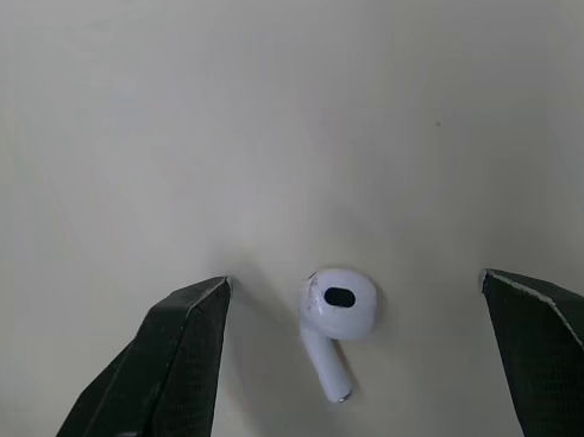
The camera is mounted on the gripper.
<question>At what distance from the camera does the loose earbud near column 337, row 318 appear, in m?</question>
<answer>0.097 m</answer>
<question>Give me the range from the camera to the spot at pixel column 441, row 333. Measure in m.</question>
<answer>0.102 m</answer>
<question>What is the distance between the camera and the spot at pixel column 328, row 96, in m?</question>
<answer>0.098 m</answer>
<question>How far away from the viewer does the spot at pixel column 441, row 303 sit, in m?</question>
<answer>0.101 m</answer>
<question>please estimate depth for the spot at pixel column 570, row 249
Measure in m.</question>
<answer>0.098 m</answer>
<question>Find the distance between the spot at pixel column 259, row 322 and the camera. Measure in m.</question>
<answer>0.106 m</answer>
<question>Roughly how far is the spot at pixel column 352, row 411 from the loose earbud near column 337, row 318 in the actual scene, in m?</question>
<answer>0.026 m</answer>
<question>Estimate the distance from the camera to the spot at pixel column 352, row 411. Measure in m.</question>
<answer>0.106 m</answer>
